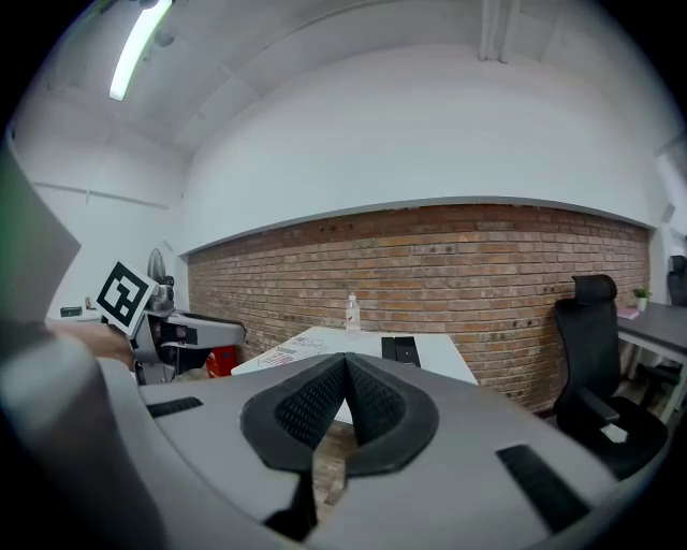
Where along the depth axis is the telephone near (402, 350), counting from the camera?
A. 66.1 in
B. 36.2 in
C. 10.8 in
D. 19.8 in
D
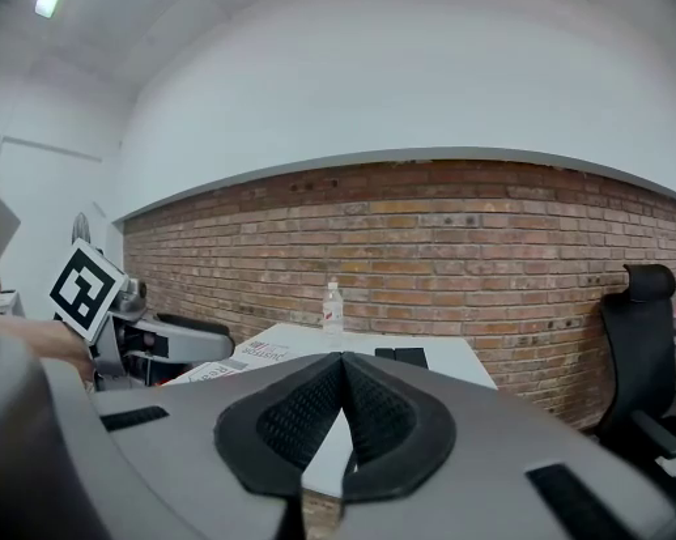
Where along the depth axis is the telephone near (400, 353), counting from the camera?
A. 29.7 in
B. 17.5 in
B
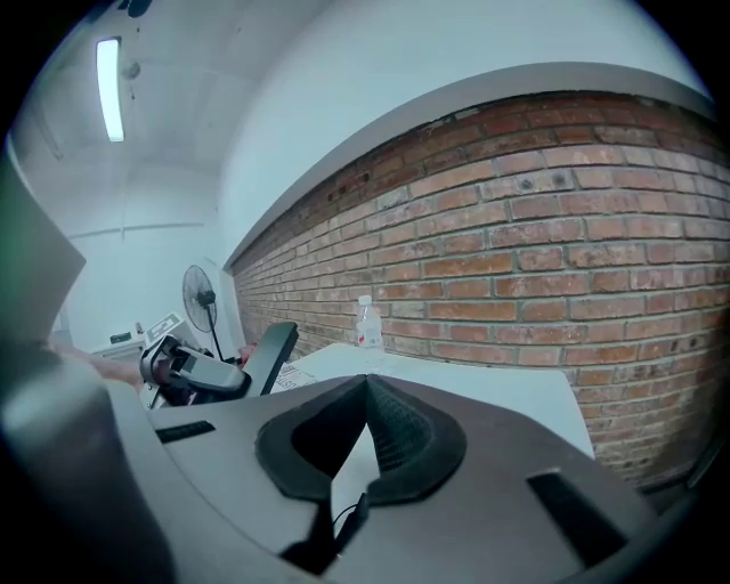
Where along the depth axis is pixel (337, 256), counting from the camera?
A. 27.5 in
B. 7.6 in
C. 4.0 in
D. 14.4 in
A
